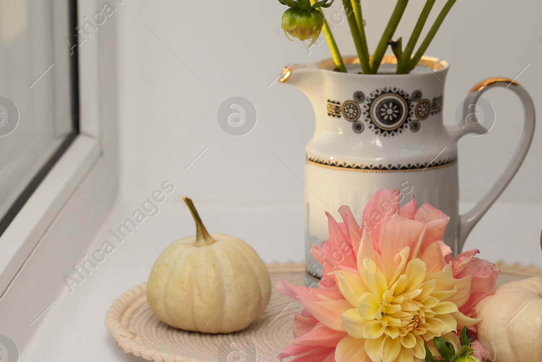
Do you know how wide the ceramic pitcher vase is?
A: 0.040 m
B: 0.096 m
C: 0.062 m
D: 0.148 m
D
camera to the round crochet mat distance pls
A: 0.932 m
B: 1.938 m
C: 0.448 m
A
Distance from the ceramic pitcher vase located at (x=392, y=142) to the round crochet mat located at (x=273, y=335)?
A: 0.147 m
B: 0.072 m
A
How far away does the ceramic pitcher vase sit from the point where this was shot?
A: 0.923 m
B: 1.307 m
A
